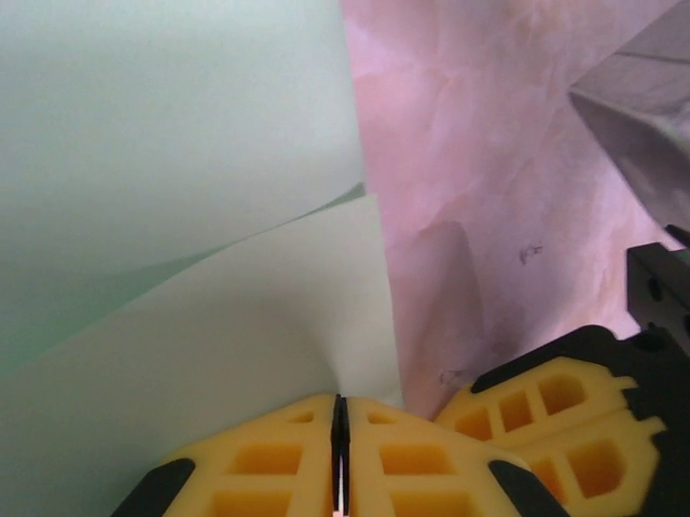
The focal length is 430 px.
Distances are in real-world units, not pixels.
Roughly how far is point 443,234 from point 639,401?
5.6 cm

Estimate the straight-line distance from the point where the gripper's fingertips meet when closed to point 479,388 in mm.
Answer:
46

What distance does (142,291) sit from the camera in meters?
0.066

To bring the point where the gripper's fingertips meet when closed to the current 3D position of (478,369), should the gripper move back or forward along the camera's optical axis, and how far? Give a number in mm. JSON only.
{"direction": "forward", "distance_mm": 39}

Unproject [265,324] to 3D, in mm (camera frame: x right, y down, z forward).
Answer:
(-13, 12, 78)

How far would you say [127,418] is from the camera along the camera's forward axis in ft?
0.215

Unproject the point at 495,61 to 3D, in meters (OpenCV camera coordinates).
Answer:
(0.043, -0.054, 0.114)

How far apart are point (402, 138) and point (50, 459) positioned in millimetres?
88

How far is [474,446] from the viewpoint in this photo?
68mm

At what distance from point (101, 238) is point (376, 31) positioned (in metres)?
0.066

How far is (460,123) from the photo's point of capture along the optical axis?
10.9 cm

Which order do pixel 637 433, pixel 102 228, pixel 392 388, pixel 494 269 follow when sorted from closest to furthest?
pixel 102 228 < pixel 637 433 < pixel 392 388 < pixel 494 269

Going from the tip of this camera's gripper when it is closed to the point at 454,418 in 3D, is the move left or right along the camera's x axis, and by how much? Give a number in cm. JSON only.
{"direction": "right", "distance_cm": 3.1}

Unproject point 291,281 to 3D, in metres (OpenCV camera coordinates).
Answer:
(-0.009, 0.004, 0.080)

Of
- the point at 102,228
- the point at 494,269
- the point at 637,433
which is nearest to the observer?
the point at 102,228

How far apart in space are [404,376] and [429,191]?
4.8 cm

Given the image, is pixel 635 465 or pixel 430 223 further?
pixel 430 223

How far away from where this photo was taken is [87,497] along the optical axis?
0.064 metres

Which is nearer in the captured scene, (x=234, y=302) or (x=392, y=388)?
(x=234, y=302)

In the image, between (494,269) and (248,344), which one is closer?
(248,344)

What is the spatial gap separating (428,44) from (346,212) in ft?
0.150

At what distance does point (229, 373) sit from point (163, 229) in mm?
27

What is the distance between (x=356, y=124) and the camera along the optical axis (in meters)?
0.087

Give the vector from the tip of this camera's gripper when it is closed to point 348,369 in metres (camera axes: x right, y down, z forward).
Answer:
(0.002, -0.010, 0.001)

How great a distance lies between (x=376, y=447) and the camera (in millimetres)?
69

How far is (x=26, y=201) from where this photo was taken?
0.180 feet

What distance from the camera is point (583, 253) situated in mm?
171
